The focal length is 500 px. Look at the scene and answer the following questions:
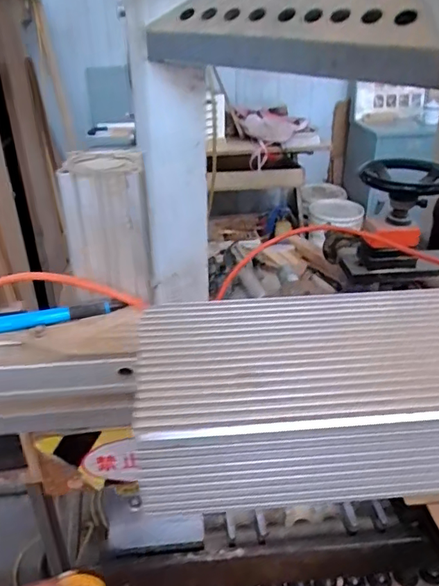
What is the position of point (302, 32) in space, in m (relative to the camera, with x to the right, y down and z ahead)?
(0.104, -0.329, 0.616)

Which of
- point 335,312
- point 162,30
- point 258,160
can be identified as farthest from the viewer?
point 258,160

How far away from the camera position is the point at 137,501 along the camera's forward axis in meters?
0.525

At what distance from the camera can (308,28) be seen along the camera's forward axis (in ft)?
2.019

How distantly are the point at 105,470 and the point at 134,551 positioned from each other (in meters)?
0.121

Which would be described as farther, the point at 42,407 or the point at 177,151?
the point at 177,151

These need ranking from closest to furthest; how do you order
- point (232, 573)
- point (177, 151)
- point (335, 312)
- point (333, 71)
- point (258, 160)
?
1. point (335, 312)
2. point (232, 573)
3. point (333, 71)
4. point (177, 151)
5. point (258, 160)

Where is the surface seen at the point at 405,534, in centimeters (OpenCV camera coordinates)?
(19.3, 25.1, 52.6)

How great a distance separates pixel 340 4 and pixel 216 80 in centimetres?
202.2

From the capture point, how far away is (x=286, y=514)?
0.558 m

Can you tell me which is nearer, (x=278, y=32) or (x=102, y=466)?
(x=102, y=466)

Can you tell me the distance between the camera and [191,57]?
0.735m

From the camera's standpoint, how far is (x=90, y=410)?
0.419 meters

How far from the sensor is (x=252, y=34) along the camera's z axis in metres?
0.649

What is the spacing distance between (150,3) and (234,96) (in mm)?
2032

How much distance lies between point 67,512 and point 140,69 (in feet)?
4.565

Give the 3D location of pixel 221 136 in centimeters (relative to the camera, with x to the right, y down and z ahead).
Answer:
(1.1, -85.1, 266.8)

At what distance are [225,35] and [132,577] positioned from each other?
0.664 metres

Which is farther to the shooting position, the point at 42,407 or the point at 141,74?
the point at 141,74

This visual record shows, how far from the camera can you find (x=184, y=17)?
0.719 m

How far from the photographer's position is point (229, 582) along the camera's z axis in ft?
1.706

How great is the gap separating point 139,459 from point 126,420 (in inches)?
1.94

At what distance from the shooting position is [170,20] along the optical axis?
72.7cm
